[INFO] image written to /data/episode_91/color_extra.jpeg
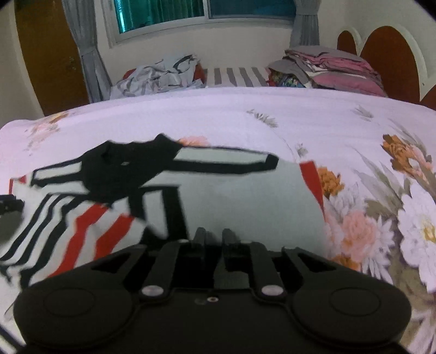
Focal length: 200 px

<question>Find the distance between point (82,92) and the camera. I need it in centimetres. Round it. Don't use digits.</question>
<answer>one hundred fifty-eight centimetres</answer>
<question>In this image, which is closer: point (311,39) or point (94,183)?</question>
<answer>point (94,183)</answer>
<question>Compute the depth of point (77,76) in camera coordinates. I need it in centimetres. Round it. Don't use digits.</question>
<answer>one hundred forty-six centimetres</answer>
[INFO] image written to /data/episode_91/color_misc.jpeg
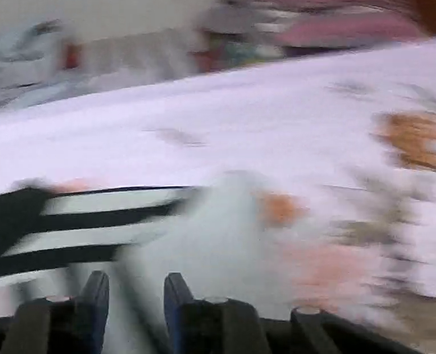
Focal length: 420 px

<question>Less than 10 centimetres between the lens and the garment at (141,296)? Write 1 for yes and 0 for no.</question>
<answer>0</answer>
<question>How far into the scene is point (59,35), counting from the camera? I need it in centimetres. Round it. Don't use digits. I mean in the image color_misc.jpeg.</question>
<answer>one hundred forty-one centimetres</answer>
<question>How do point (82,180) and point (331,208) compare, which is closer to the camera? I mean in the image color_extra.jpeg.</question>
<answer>point (331,208)</answer>
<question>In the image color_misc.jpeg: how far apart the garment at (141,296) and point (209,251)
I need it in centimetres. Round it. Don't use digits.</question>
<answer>six centimetres</answer>
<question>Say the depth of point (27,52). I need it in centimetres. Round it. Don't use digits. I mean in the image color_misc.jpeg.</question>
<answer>one hundred thirty-two centimetres</answer>
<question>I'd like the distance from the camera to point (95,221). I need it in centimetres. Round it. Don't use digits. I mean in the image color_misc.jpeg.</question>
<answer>thirty-four centimetres</answer>
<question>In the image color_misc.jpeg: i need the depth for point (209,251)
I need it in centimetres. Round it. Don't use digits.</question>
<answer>thirty centimetres</answer>
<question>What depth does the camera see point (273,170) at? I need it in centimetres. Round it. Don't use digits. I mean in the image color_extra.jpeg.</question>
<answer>twenty-one centimetres</answer>
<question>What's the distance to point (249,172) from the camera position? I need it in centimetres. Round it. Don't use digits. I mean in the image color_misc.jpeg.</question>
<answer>thirty-nine centimetres</answer>
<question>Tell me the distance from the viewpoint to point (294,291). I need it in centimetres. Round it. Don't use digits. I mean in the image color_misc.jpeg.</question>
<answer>twenty-eight centimetres</answer>
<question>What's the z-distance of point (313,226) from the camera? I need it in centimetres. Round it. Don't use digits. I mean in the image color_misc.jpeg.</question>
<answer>thirty-three centimetres</answer>
